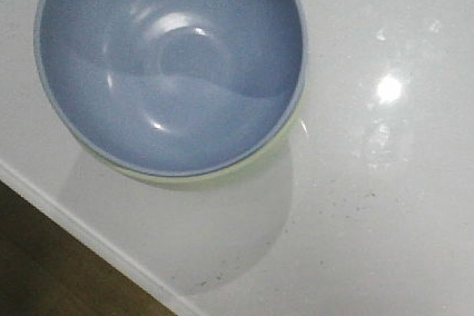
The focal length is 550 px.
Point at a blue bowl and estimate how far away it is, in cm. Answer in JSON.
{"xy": [169, 73], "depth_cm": 33.7}
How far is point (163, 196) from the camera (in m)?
0.332
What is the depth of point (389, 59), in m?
0.363
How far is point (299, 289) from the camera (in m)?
0.316
